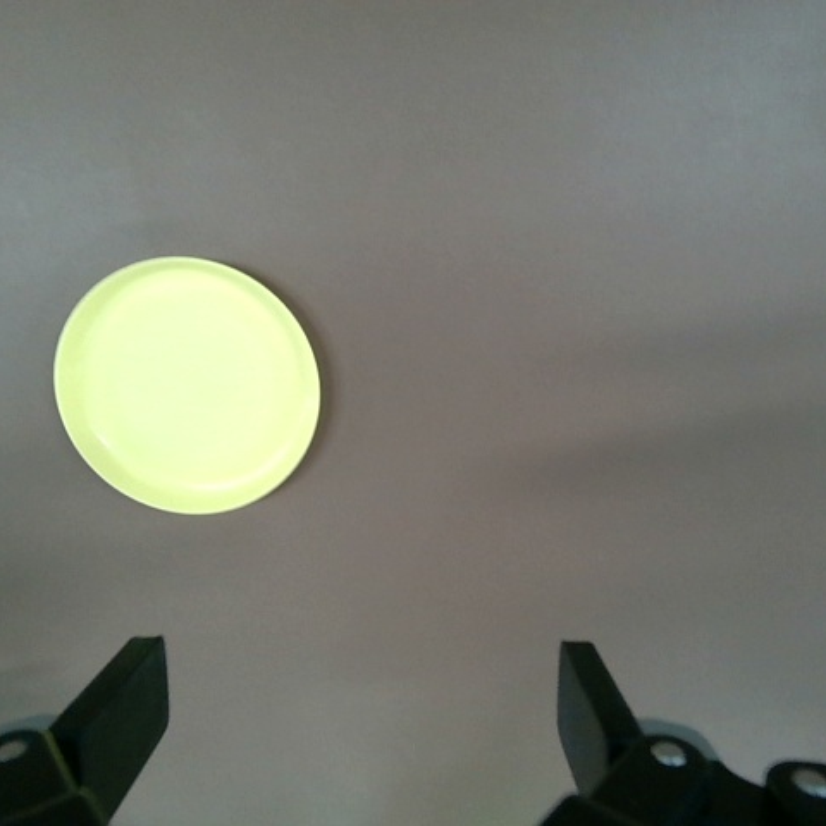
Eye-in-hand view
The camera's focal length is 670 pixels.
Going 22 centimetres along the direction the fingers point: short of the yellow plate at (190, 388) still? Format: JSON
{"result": true}
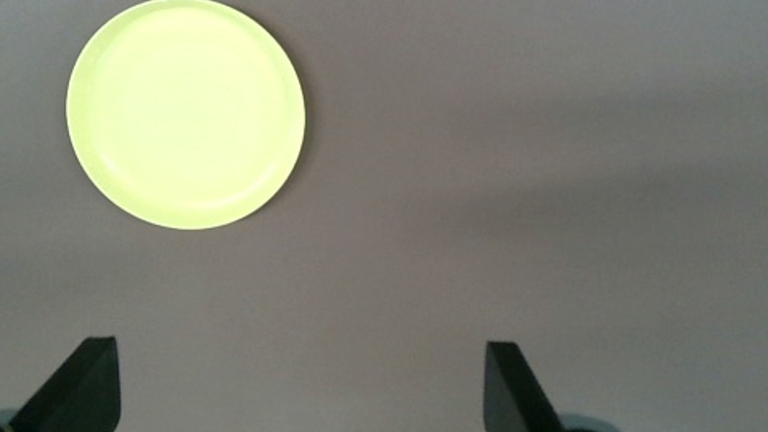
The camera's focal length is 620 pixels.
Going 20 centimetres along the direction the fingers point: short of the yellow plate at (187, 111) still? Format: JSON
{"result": true}
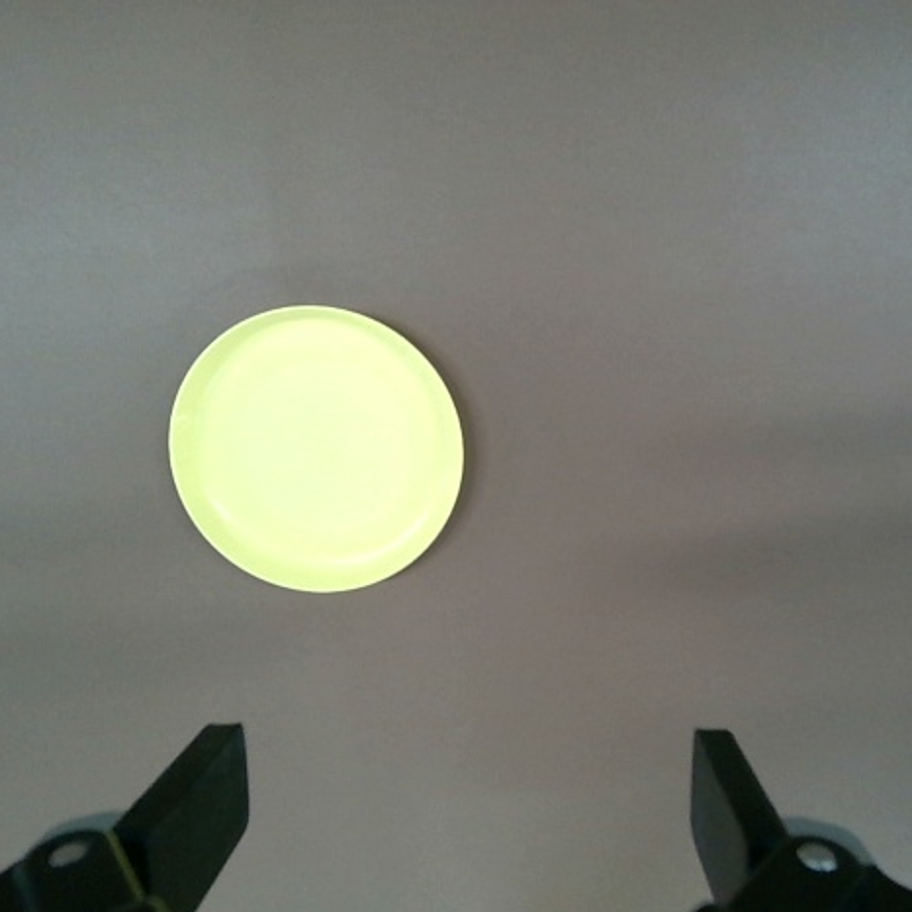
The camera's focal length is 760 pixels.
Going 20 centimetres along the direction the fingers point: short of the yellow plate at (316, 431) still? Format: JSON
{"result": true}
